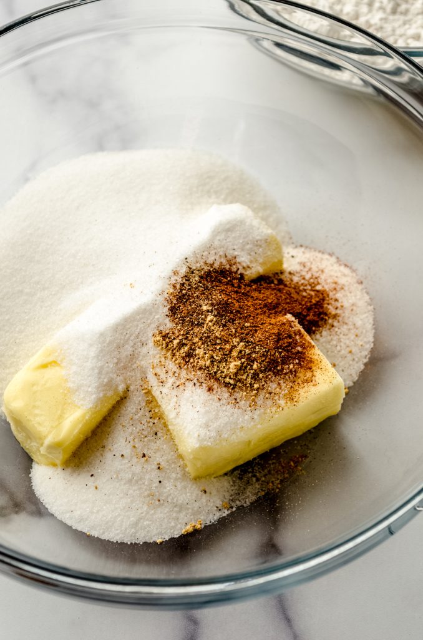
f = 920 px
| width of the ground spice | 5.9cm. |
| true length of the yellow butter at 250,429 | 6.0cm. |
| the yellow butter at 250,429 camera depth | 31.2cm. |
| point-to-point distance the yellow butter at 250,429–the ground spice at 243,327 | 3.6cm. |
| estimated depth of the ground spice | 32.0cm. |
